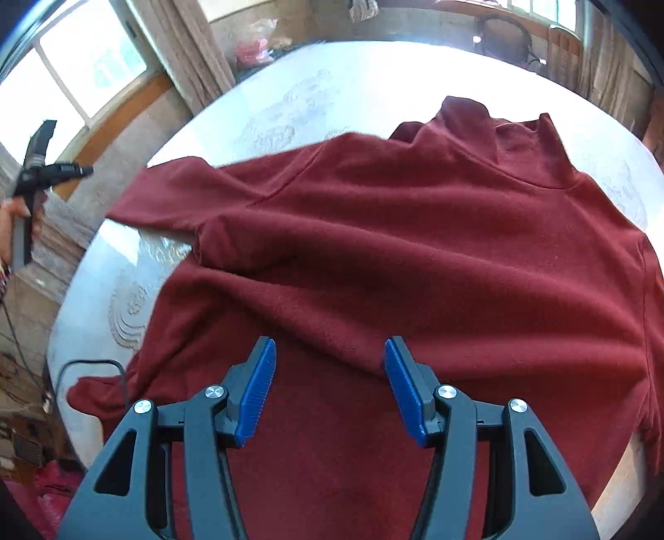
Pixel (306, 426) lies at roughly 116 mm from the camera.
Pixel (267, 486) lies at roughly 103 mm from the camera.
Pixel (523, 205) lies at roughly 127 mm from the camera.
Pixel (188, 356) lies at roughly 139 mm from the camera.
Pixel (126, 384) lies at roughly 134 mm from the camera.
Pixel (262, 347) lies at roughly 99 mm from the camera.
